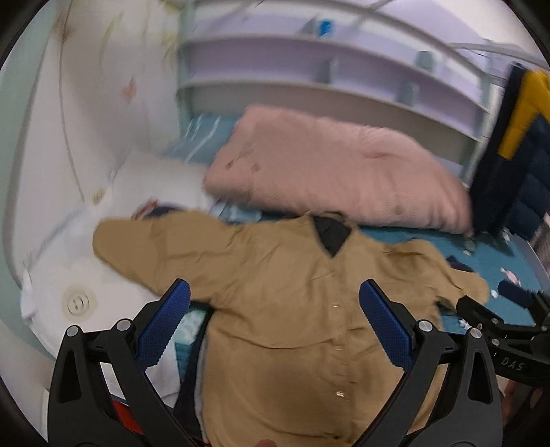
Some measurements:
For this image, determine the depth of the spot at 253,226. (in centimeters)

The camera is 50.2 cm from the spot at 253,226.

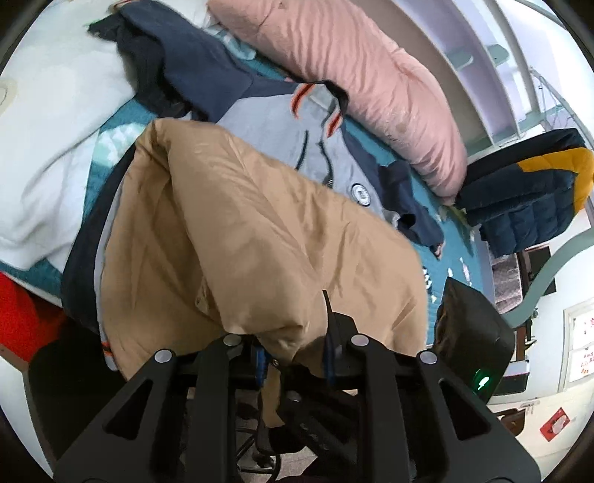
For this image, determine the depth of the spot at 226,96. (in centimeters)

The camera is 29.2 cm from the spot at 226,96.

